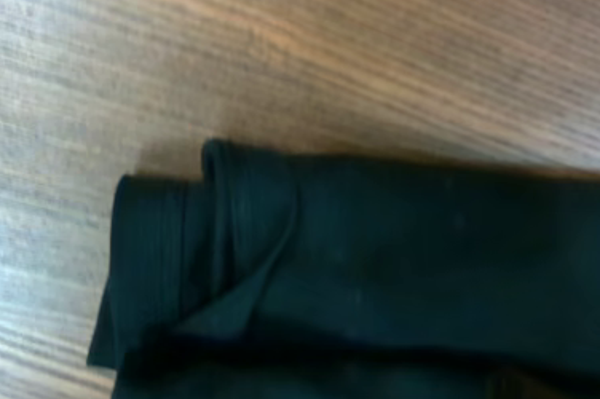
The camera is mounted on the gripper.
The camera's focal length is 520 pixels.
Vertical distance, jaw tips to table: 9.3 cm
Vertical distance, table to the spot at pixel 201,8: 0.0 cm
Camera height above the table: 17.3 cm
